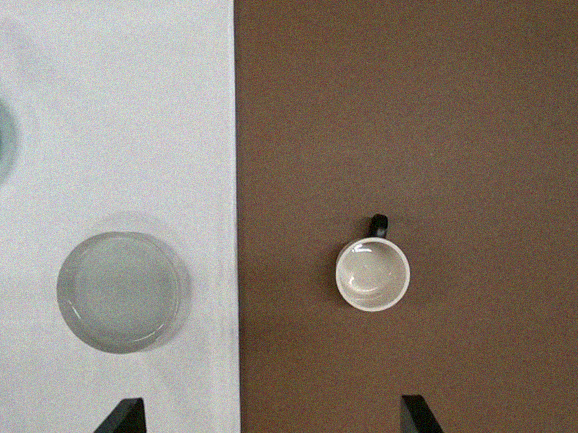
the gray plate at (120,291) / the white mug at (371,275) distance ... 15in
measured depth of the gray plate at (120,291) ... 26in
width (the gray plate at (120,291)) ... 7in
